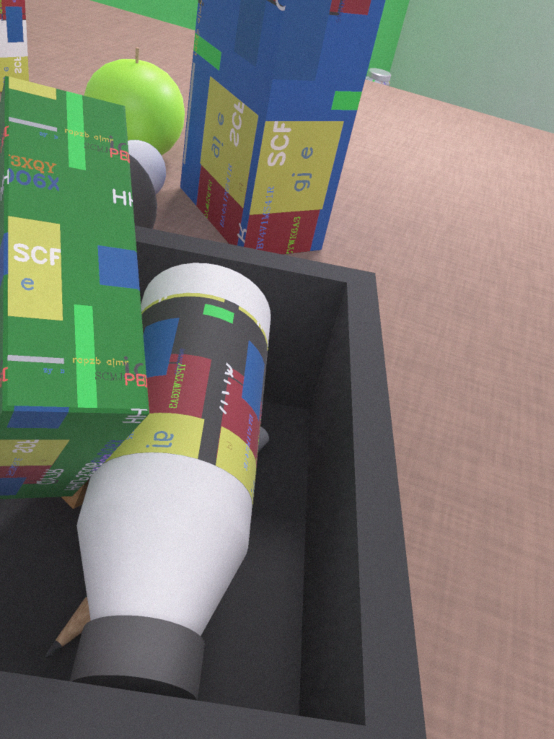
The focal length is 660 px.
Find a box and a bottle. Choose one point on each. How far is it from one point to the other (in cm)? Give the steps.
Box: at (66, 290), depth ≈ 14.2 cm
Bottle: at (176, 486), depth ≈ 16.4 cm
Offset across the image ≈ 5.1 cm
Depth offset = 16.4 − 14.2 = 2.2 cm
Total distance = √(offset across the image² + depth offset²) = √(5.1² + 2.2²) = 5.6 cm
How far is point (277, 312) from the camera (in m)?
0.281
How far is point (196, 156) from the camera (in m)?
0.451
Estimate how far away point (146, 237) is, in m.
0.267
